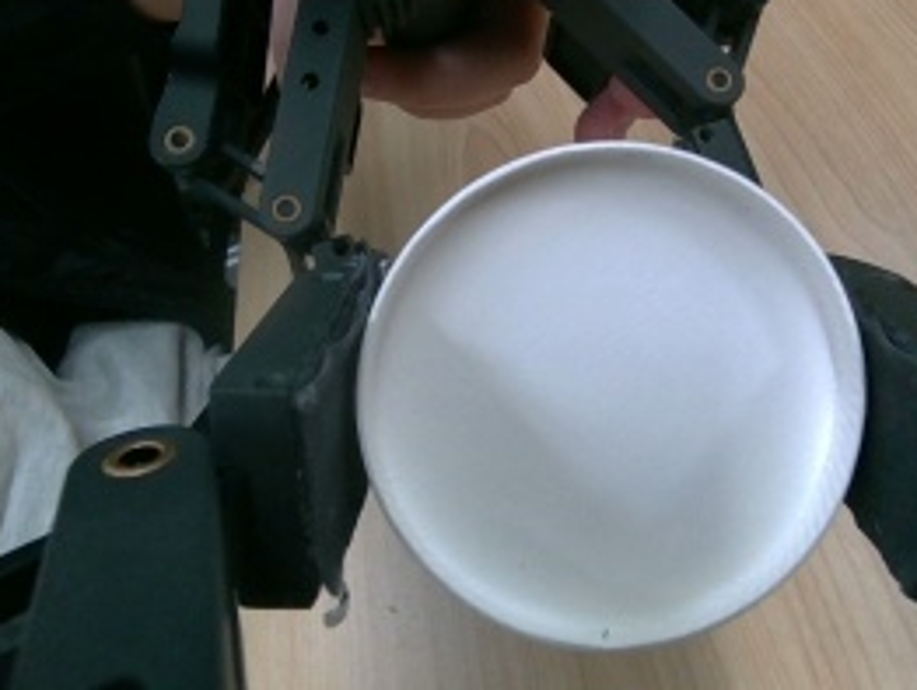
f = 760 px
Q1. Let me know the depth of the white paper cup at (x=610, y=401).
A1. 0.079 m.

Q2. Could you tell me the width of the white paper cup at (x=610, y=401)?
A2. 0.052 m.

